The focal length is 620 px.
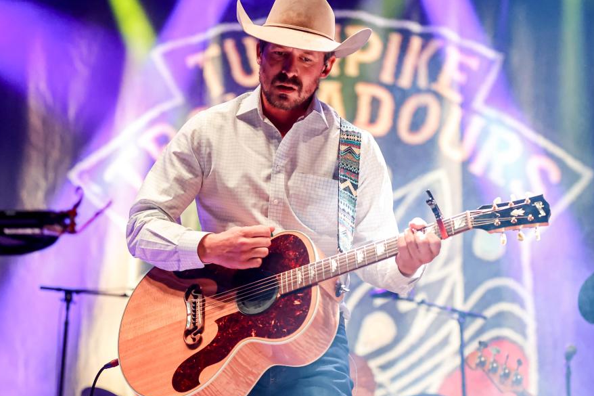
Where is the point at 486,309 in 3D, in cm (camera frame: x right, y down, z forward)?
(161, 95, 528)

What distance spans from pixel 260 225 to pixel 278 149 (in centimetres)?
45

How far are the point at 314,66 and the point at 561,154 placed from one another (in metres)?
3.39

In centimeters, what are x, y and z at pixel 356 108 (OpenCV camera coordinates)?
(53, -80, 552)

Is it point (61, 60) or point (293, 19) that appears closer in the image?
point (293, 19)

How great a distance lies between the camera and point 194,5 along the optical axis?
221 inches

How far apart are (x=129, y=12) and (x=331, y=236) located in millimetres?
3720

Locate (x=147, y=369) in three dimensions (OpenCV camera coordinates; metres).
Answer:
(-0.59, 0.68, 2.44)

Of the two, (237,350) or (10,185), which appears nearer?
(237,350)

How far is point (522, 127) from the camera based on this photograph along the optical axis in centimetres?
548

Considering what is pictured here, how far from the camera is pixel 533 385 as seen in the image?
5.17m

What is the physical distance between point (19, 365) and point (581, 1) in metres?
5.77

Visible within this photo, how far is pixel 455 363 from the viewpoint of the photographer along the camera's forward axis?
5.23 meters

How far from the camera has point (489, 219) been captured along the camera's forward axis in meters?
2.41

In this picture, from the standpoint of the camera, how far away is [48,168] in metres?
5.38

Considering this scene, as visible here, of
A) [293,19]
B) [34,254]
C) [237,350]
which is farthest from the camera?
[34,254]

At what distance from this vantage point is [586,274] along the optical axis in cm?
528

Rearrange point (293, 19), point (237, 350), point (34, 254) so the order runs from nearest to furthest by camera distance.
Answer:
point (237, 350), point (293, 19), point (34, 254)

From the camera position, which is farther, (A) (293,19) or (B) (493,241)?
(B) (493,241)

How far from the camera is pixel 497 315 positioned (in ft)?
17.3

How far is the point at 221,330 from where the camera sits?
7.96ft

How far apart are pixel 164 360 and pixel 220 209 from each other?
74 centimetres

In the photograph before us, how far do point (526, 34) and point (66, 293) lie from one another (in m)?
4.52
